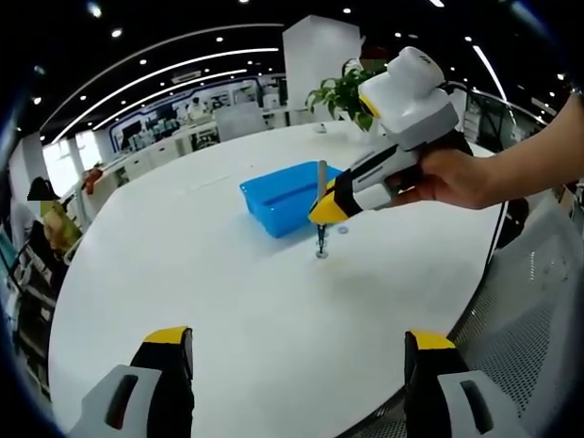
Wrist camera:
(1) From the camera's point of view, is the tweezers at 321,176 or the washer at 320,255 farther away?
Solution: the washer
(2) Quick check: how far is the washer at 320,255 from the tweezers at 321,176? In centimetres, please.
Solution: ~10.8 centimeters
(3) What's the depth of the point at 283,295 in this frame? In centimetres, please.
Solution: ~21.3 centimeters
(4) Tell me how far into the scene the point at 206,91 sits, measured from the camera. In centimetres, please.
Solution: ~429.8 centimeters
(5) The point at 306,368 or the point at 260,255, farther from camera?
Solution: the point at 260,255
